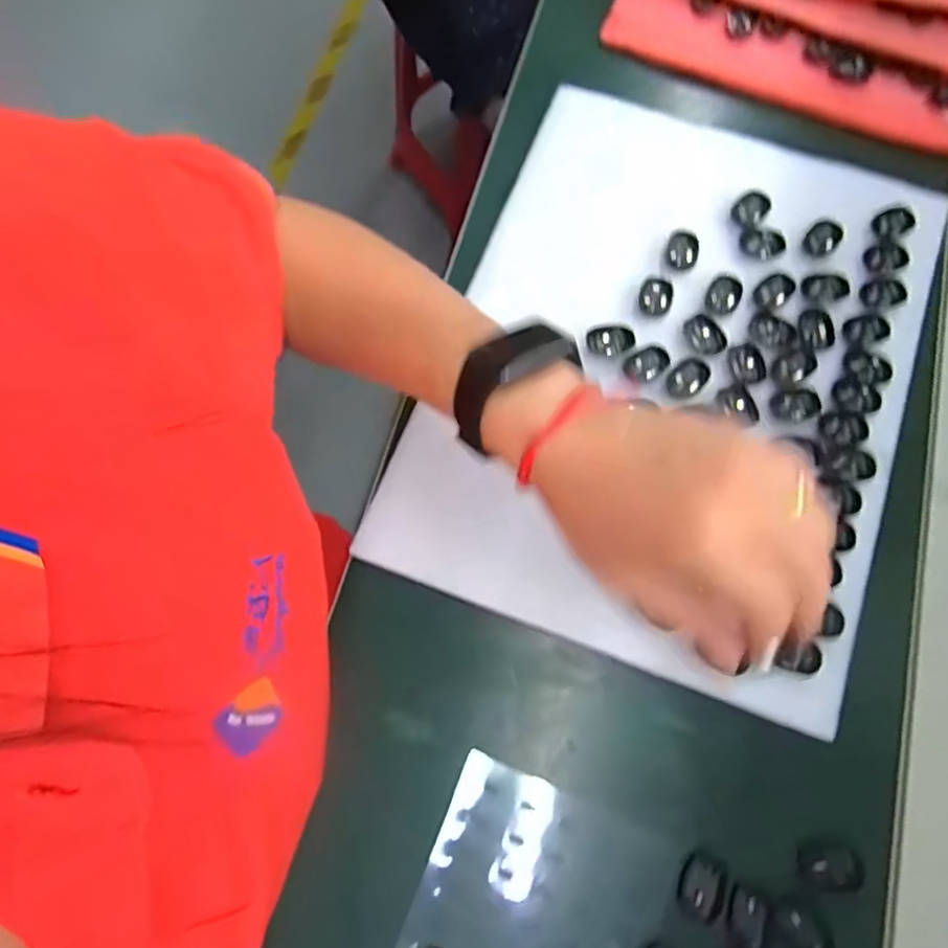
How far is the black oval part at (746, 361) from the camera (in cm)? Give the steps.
Edges: (746, 342), (746, 384)
Physical size ≈ 2.4 cm
Size in pixels = 384 - 342 = 42 px
Focal length ≈ 630 px
Distance = focal length * physical size / size in pixels = 630 * 2.4 / 42 = 36.0 cm
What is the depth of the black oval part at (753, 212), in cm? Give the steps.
Edges: (763, 193), (737, 226)
Physical size ≈ 2.5 cm
Size in pixels = sqrt((763 - 737)^2 + (226 - 193)^2) = 42 px
Distance = focal length * physical size / size in pixels = 630 * 2.5 / 42 = 37.5 cm
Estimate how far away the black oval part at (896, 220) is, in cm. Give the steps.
Edges: (871, 222), (915, 222)
Physical size ≈ 2.7 cm
Size in pixels = 915 - 871 = 44 px
Distance = focal length * physical size / size in pixels = 630 * 2.7 / 44 = 38.7 cm
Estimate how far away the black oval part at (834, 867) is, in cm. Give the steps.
Edges: (797, 867), (863, 867)
Physical size ≈ 3.2 cm
Size in pixels = 863 - 797 = 66 px
Distance = focal length * physical size / size in pixels = 630 * 3.2 / 66 = 30.5 cm
